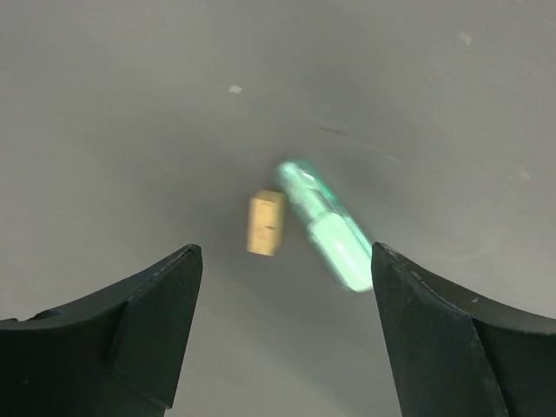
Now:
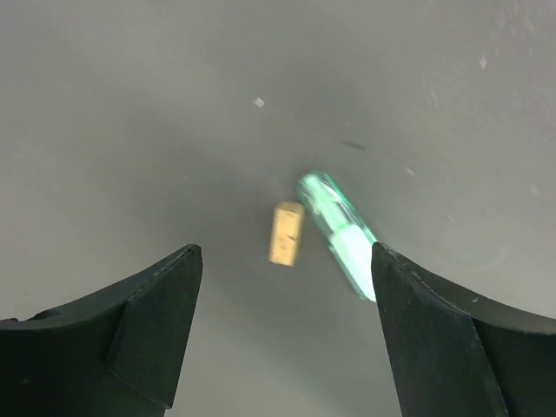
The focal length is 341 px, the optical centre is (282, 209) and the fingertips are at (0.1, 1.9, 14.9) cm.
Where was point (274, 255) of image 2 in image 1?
[252, 245]
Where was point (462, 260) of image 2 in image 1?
[447, 249]
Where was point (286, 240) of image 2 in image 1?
[264, 230]
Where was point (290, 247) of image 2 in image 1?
[269, 237]
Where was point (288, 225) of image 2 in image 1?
[266, 215]
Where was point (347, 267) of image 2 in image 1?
[330, 257]
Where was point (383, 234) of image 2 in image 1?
[365, 223]
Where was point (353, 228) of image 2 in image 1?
[333, 216]
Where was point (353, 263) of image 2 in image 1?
[335, 253]
